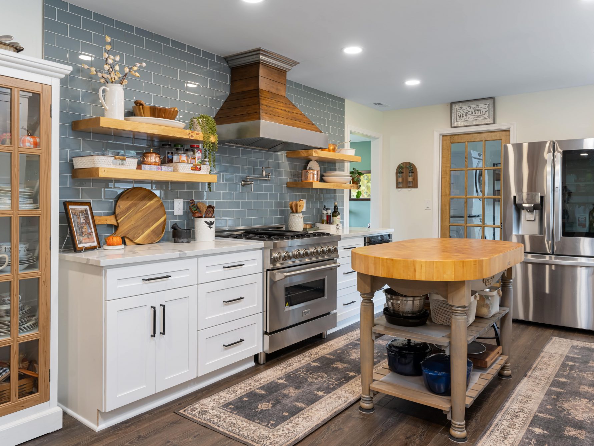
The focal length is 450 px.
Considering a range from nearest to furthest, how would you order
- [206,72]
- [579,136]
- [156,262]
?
[156,262], [206,72], [579,136]

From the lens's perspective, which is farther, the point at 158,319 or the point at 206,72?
the point at 206,72

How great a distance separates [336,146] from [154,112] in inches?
103

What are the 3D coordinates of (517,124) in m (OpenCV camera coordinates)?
(2.46, -1.10, 5.10)

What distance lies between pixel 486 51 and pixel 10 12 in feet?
11.1

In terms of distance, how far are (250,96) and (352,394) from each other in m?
2.38

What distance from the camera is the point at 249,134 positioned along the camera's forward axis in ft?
11.3

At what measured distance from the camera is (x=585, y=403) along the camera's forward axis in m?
2.71

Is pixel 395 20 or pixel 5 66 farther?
pixel 395 20

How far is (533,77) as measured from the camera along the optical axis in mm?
4440

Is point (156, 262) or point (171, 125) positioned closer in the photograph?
point (156, 262)

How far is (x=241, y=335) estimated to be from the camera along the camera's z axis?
3.11 m

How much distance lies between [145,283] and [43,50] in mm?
1509

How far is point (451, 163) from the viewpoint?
5646 millimetres

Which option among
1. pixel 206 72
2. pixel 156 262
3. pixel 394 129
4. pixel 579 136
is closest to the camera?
pixel 156 262

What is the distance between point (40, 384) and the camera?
2264 millimetres

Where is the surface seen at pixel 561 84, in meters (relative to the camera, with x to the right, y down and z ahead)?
(2.71, -1.41, 4.68)

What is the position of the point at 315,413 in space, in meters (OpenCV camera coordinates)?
(0.10, 1.07, 2.53)

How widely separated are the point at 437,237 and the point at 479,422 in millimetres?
3463

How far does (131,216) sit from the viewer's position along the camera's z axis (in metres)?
3.07

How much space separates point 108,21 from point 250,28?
95 centimetres

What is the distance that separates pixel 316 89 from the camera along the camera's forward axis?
4921 mm

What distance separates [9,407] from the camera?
2.15 meters
